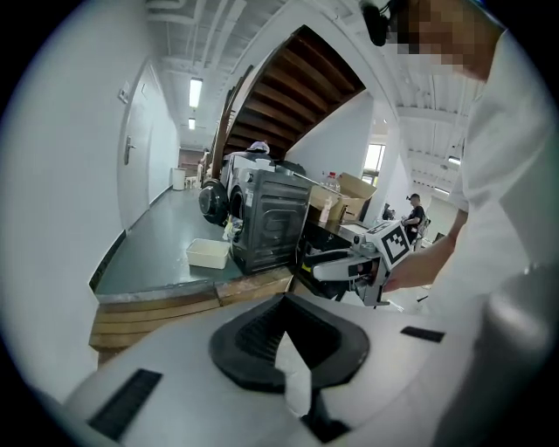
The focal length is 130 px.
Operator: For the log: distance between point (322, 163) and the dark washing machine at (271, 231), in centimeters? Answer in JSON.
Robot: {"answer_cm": 166}
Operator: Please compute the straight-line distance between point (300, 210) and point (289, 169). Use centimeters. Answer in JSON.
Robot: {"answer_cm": 110}
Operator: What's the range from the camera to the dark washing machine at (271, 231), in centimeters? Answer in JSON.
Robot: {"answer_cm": 103}
